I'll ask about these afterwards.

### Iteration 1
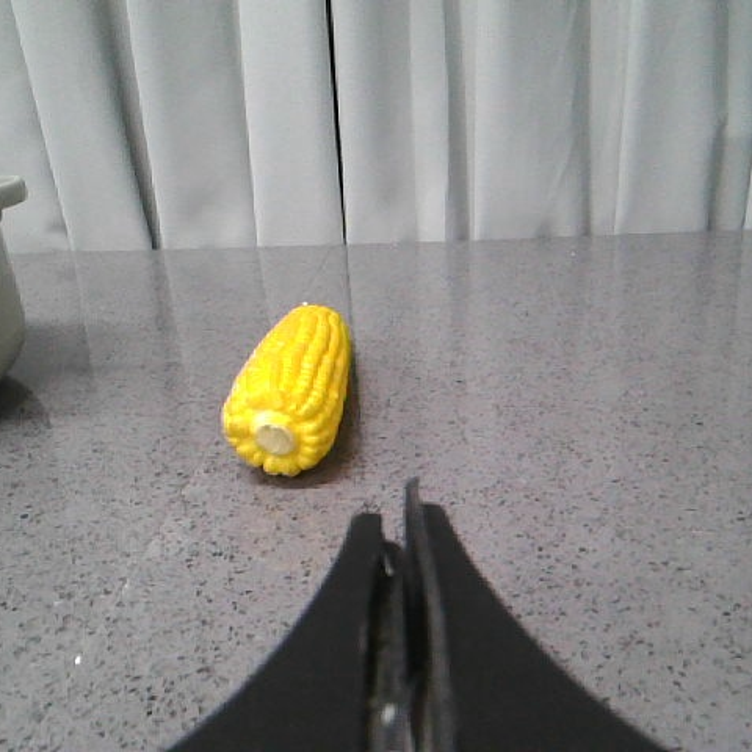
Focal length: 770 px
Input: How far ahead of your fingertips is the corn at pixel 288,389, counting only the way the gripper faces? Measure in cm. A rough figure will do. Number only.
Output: 21

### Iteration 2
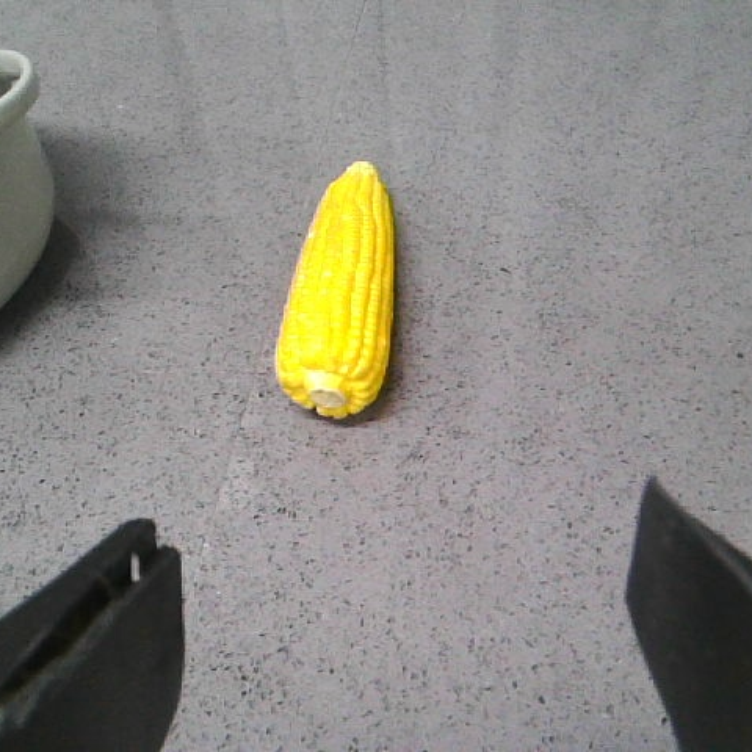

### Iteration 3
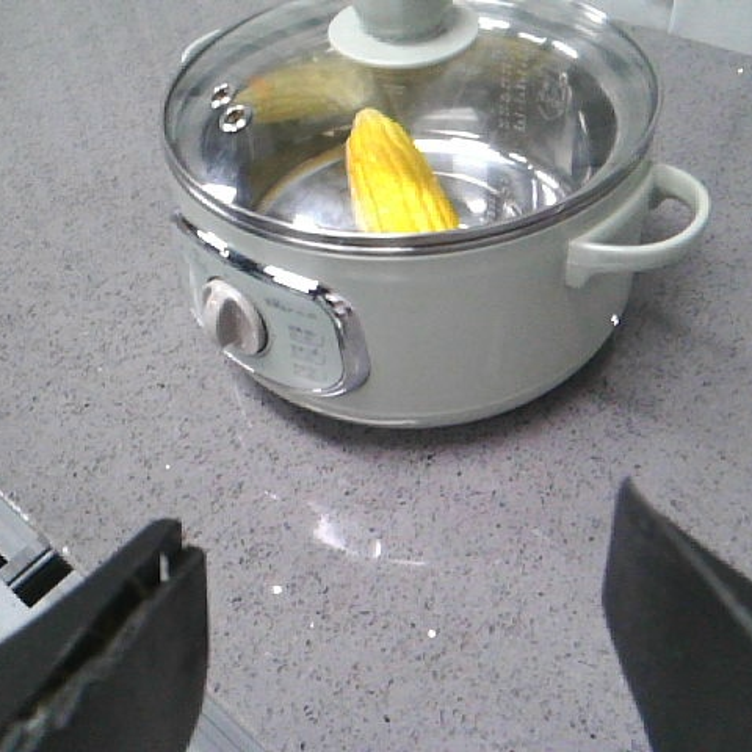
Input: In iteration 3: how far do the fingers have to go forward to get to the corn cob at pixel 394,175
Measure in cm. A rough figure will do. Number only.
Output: 33
